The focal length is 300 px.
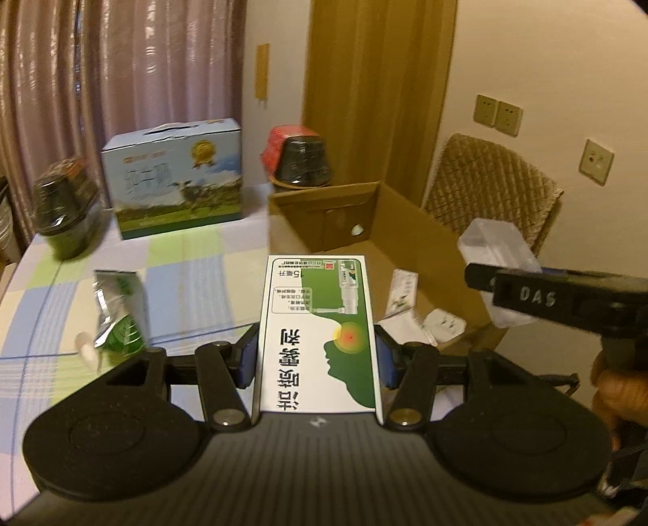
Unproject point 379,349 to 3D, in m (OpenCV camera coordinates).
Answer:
(0.026, 0.039, 0.124)

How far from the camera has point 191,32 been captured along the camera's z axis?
3.377ft

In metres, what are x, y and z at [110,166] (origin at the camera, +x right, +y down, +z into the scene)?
(-0.386, -0.170, 0.447)

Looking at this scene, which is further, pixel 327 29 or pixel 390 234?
pixel 327 29

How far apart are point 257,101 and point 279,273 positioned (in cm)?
112.7

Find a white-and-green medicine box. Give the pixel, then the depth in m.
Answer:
(318, 336), 0.132 m

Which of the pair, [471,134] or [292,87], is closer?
[292,87]

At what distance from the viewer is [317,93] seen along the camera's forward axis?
0.701m

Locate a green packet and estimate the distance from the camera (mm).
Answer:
(118, 316), 335 mm

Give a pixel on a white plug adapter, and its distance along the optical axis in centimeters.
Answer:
(444, 324), 39.3 centimeters

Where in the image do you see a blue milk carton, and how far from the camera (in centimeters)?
(174,178), 52.0 centimeters

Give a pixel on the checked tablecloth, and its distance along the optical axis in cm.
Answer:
(186,275), 48.2 cm

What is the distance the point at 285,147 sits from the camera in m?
0.570

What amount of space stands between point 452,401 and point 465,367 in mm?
308

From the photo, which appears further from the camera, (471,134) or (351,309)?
(471,134)

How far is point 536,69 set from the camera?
52.9 cm

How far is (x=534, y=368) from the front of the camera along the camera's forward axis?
2.372ft

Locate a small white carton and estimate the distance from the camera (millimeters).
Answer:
(401, 291), 449 millimeters

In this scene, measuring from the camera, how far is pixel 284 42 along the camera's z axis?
733 mm

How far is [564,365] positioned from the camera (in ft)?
2.036

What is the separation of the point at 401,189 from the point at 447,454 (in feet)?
3.438

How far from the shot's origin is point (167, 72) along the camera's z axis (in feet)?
3.590

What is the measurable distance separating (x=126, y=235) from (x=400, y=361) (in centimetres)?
61.9
